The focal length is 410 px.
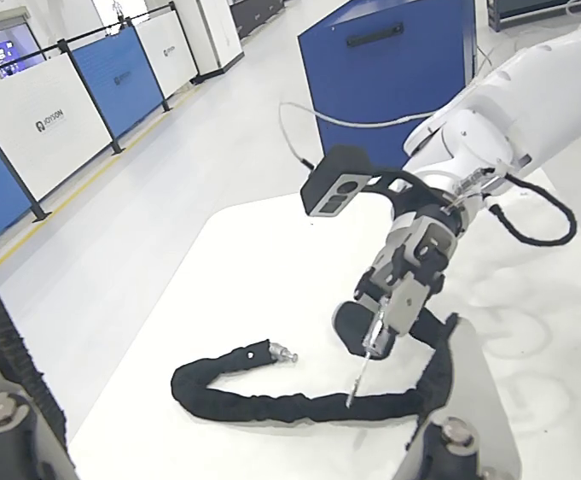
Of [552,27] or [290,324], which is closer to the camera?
[290,324]

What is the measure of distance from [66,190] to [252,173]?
214.6 centimetres

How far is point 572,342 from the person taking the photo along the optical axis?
1.309ft

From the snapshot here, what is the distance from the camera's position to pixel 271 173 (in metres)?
2.64

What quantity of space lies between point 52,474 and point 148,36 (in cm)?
572.2

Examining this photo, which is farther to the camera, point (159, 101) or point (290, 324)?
point (159, 101)

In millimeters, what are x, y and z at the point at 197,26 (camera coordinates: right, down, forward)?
(-1159, -2637, 5295)

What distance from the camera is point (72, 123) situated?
3.90m

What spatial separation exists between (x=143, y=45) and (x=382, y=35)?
4.60m

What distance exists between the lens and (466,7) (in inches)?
45.06

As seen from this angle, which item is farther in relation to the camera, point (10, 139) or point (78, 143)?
point (78, 143)

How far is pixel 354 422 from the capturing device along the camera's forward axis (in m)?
0.38

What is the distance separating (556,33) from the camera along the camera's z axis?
335.1 centimetres

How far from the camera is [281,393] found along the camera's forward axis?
429 mm

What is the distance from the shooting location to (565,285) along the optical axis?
463 millimetres

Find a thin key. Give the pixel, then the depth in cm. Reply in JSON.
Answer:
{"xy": [357, 386], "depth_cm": 40.3}

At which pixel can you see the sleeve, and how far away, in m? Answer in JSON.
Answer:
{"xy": [302, 406], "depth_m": 0.390}

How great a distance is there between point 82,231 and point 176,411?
271.3cm

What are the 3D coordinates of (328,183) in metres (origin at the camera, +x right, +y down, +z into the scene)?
(0.031, -0.047, 0.358)
